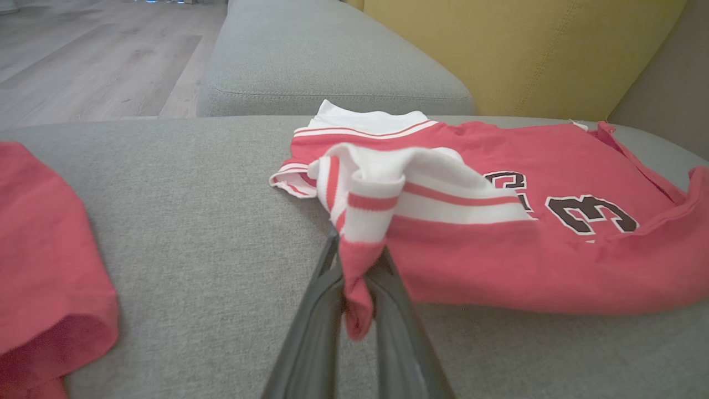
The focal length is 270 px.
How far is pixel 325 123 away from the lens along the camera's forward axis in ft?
0.955

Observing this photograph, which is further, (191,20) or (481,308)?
(191,20)

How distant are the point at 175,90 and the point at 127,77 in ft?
0.930

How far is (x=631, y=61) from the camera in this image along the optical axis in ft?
1.663

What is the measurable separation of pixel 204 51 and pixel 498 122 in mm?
1810

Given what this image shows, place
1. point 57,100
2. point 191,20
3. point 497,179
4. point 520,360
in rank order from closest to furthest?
point 520,360
point 497,179
point 57,100
point 191,20

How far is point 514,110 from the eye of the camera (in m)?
0.558

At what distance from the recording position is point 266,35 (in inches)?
22.82

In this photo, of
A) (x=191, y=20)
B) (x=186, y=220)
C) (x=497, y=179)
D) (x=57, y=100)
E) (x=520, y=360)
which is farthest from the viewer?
(x=191, y=20)

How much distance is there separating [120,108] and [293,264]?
49.71 inches

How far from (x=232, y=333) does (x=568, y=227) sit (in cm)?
23.3

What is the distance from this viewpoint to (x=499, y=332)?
14.3cm

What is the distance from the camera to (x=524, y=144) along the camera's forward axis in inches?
11.40

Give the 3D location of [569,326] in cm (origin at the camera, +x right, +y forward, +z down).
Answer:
(12.2, 15.0, 6.5)

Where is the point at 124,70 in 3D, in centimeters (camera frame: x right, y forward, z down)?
(-110.5, 124.1, -67.4)

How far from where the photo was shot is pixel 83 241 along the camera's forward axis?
0.460 ft

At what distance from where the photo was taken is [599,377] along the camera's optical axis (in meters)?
0.133

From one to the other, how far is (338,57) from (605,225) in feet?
1.657

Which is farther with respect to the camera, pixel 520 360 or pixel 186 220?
pixel 186 220

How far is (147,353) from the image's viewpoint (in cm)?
11.7

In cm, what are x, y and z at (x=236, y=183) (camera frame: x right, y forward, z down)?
(-8.9, 20.3, -2.1)

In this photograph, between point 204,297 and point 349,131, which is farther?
point 349,131

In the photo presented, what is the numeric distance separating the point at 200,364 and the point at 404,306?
0.336 feet
